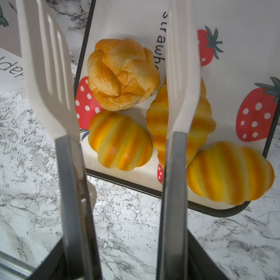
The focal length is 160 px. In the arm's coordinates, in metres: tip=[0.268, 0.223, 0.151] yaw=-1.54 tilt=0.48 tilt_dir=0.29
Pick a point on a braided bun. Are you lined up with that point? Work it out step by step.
Braided bun: pixel (122, 73)
Where the gripper would land: (139, 171)
Gap right in the image ≈ -0.017 m
Gap up in the image ≈ 0.119 m
Image right, in the arm's axes = (cos(yaw), sin(yaw)) = (cos(-1.54), sin(-1.54)) = (0.031, -1.000)
Image up, in the arm's axes = (-sin(yaw), cos(yaw)) = (1.000, 0.031)
Move = gap right × image right + gap up × image up = -0.017 × (0.031, -1.000) + 0.119 × (1.000, 0.031) = (0.118, 0.021) m
Target = tip + move = (0.268, 0.223) + (0.118, 0.021) = (0.386, 0.244) m
Length of the move = √(0.118² + 0.021²) = 0.120 m
Lined up (within 0.02 m)? 0.120 ≥ 0.02, so no
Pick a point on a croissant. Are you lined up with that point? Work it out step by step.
Croissant: pixel (120, 142)
Where the gripper would land: (139, 171)
Gap right in the image ≈ -0.020 m
Gap up in the image ≈ 0.041 m
Image right, in the arm's axes = (cos(yaw), sin(yaw)) = (cos(-1.54), sin(-1.54)) = (0.031, -1.000)
Image up, in the arm's axes = (-sin(yaw), cos(yaw)) = (1.000, 0.031)
Move = gap right × image right + gap up × image up = -0.020 × (0.031, -1.000) + 0.041 × (1.000, 0.031) = (0.040, 0.021) m
Target = tip + move = (0.268, 0.223) + (0.040, 0.021) = (0.308, 0.244) m
Length of the move = √(0.040² + 0.021²) = 0.045 m
Lined up (within 0.02 m)? 0.045 ≥ 0.02, so no
